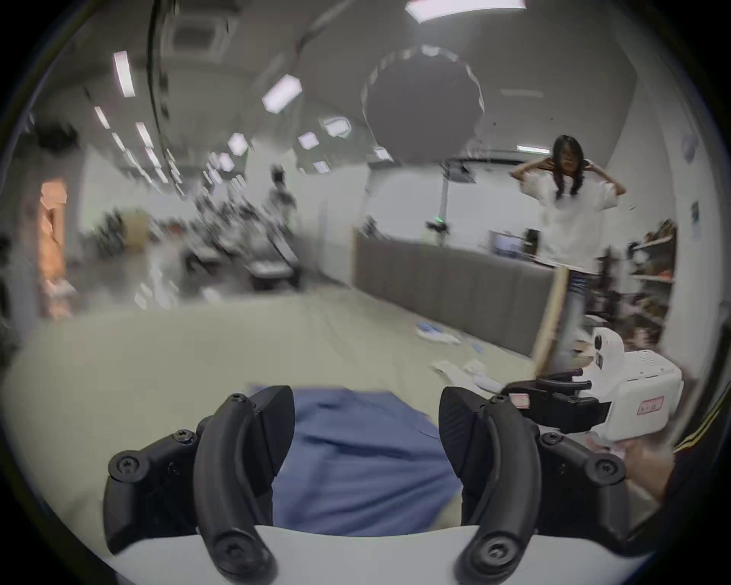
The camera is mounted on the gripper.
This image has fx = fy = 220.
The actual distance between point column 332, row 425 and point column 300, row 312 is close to 0.62 metres.
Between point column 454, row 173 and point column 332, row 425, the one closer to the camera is point column 332, row 425.
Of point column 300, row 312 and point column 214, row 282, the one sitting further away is point column 214, row 282.
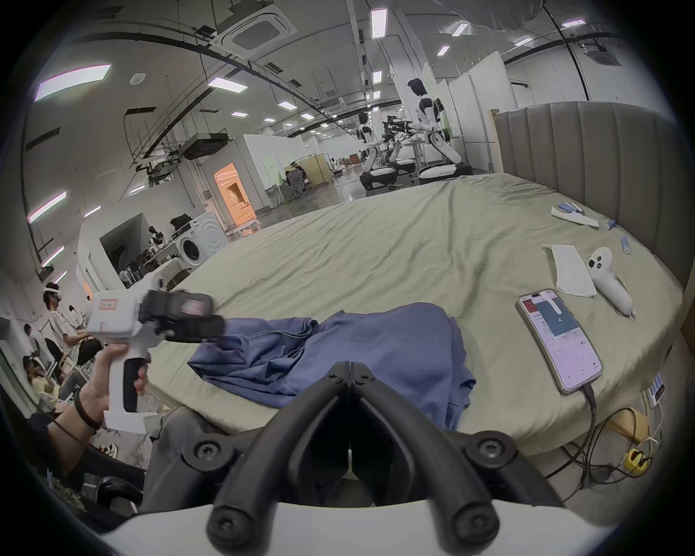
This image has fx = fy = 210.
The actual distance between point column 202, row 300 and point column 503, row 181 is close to 1.12 metres.
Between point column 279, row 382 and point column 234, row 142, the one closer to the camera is point column 279, row 382.
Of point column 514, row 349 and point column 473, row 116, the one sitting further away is point column 473, row 116.
